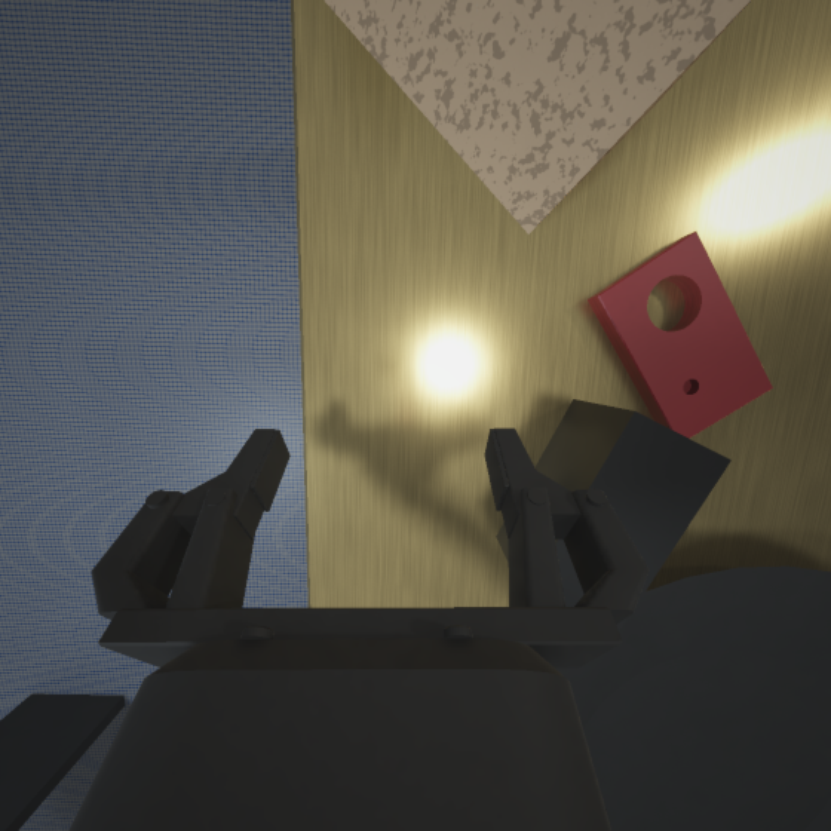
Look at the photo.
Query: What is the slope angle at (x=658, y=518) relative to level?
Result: ~0°
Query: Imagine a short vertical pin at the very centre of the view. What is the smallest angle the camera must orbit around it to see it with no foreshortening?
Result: ~81°
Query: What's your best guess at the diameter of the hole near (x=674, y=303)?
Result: ~0.023 m
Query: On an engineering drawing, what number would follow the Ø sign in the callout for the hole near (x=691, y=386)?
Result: ~0.007 m
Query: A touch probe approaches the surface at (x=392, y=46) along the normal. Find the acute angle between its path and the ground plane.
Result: ~54°
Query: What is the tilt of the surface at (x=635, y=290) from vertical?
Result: ~90°
